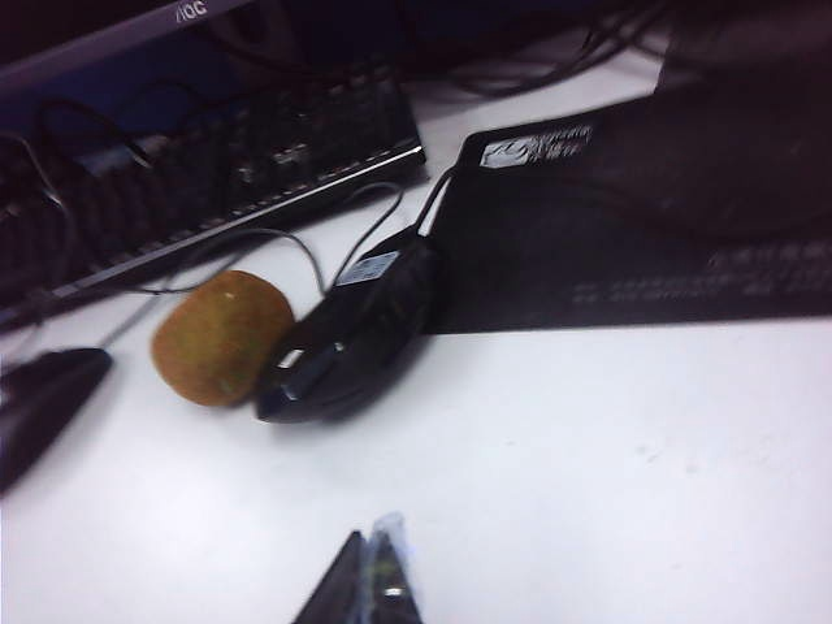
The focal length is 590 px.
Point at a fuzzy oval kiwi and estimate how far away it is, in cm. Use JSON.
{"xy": [220, 336], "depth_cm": 28.6}
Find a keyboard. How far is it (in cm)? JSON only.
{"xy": [194, 170], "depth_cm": 45.1}
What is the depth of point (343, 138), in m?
0.42
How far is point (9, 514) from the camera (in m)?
0.30
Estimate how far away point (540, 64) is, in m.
0.51
